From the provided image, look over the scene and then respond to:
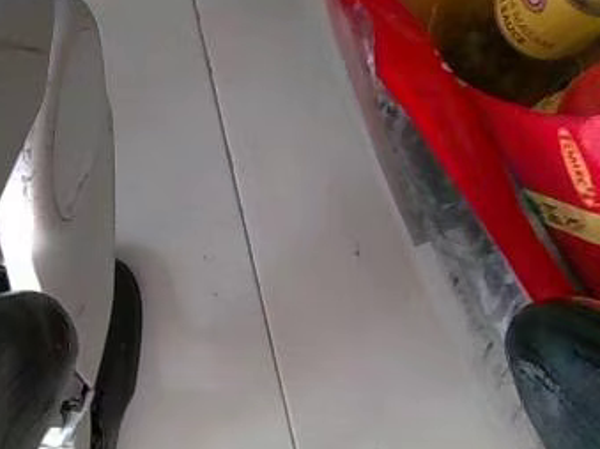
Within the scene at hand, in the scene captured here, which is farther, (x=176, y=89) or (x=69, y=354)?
(x=176, y=89)

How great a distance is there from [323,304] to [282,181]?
104 mm

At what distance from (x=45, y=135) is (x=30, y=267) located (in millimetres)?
52

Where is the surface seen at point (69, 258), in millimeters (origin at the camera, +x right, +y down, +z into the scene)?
(-88, 13, 267)

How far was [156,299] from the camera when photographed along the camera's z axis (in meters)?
0.561

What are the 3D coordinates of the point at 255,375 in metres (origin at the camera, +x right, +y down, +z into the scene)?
(-0.036, 0.120, 0.566)

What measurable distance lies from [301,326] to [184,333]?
93mm

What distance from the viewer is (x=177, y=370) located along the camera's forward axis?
55.9 cm

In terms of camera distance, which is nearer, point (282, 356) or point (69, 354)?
point (69, 354)

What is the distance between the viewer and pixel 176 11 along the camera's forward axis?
23.21 inches

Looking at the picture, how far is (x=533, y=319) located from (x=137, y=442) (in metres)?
0.508

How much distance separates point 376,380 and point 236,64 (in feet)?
0.916

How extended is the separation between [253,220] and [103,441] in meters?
0.205

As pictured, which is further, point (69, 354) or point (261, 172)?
point (261, 172)

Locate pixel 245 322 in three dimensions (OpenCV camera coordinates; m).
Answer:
(-0.044, 0.078, 0.568)

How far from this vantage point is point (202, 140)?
0.579m

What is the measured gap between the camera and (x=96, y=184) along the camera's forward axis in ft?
0.920

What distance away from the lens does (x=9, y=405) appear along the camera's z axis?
7.6 centimetres

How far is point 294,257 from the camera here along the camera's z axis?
576 mm

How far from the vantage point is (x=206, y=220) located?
0.572 m

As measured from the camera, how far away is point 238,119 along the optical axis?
58.5 cm
